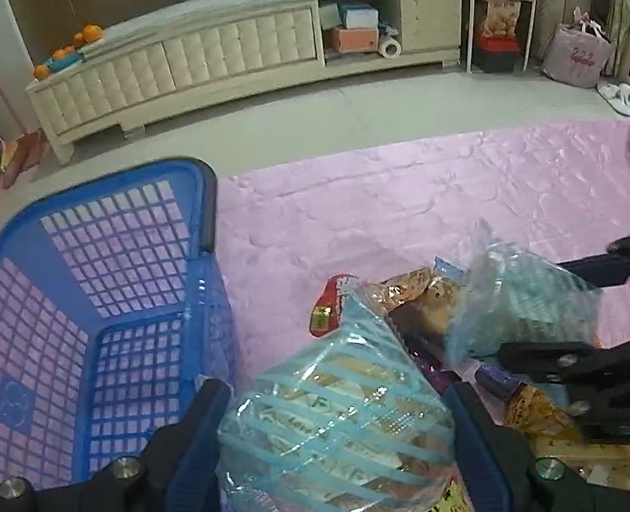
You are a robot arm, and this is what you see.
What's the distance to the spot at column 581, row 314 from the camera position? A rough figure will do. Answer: It's roughly 0.18 metres from the lens.
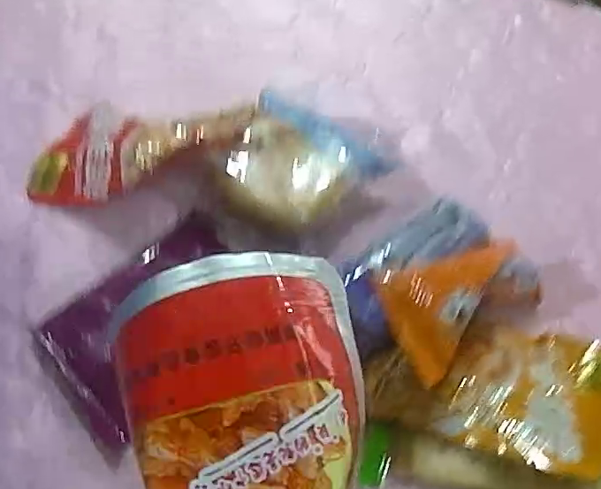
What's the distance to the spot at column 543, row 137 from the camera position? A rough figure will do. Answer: It's roughly 0.28 metres from the lens.
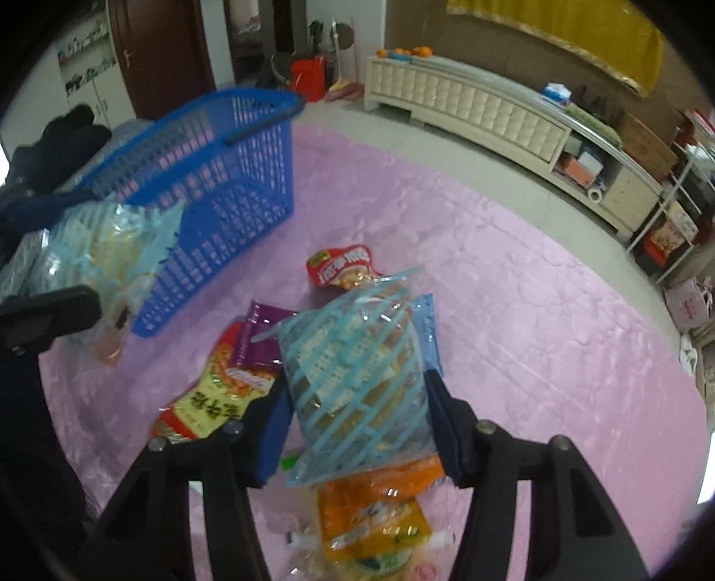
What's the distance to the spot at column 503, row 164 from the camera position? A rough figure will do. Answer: It's roughly 1.09 metres from the lens.
